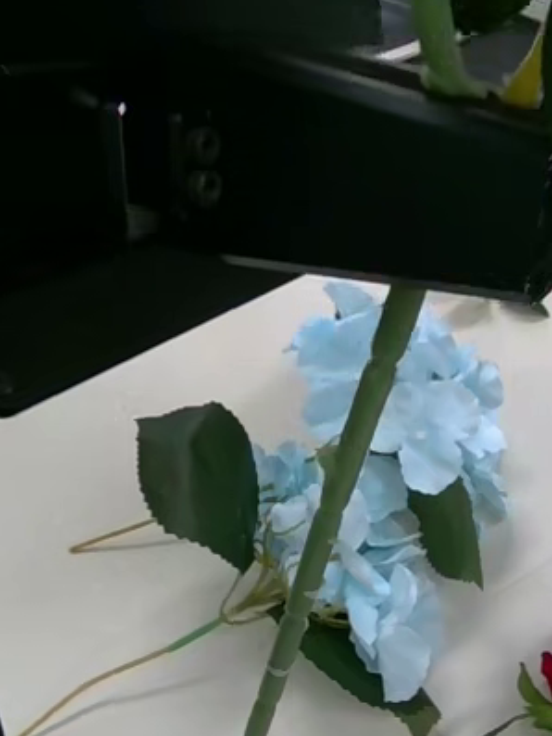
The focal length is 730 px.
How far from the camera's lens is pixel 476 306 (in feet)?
1.872

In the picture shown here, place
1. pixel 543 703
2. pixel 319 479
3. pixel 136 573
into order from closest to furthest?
pixel 543 703 → pixel 319 479 → pixel 136 573

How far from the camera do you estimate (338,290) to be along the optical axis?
0.448 meters

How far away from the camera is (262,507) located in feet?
1.351

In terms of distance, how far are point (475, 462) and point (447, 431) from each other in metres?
0.037

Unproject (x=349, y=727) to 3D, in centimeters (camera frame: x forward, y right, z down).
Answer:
(36.7, 3.7, 18.3)

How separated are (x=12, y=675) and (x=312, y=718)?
175 millimetres

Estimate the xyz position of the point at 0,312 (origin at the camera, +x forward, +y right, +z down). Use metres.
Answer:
(0.104, -0.039, -0.008)

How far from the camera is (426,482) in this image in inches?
14.30

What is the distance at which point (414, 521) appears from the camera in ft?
1.312

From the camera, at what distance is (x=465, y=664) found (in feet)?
1.243

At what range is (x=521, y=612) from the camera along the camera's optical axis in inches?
15.45

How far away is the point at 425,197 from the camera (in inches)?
4.09

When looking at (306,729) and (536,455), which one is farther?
(536,455)

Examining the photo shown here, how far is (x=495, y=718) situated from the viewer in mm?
358

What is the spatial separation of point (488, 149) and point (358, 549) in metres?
0.308

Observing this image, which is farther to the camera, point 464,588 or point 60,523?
point 60,523

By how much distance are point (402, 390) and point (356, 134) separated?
289 mm

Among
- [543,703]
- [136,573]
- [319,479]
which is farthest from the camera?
[136,573]

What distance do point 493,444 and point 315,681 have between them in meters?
0.160

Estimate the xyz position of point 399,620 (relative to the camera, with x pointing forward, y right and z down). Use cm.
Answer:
(34.4, 5.9, 12.0)
